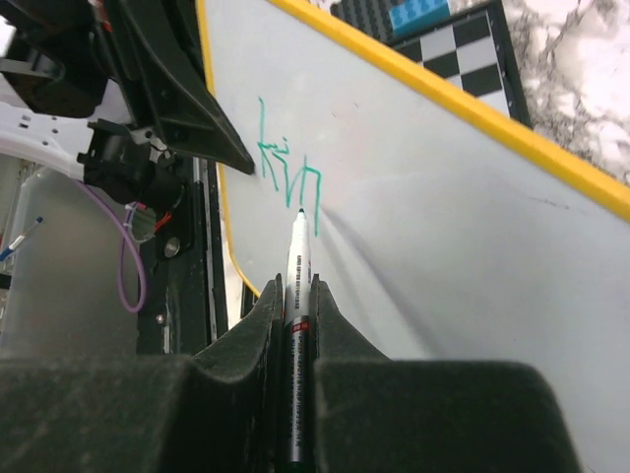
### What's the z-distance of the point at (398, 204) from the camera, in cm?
16.4 centimetres

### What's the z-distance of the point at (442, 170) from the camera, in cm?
14.0 centimetres

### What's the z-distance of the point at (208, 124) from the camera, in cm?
25.3 centimetres

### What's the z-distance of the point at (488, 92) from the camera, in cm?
37.6 centimetres

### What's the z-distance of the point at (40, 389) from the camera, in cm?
3.5 centimetres

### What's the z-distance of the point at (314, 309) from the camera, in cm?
11.9 centimetres

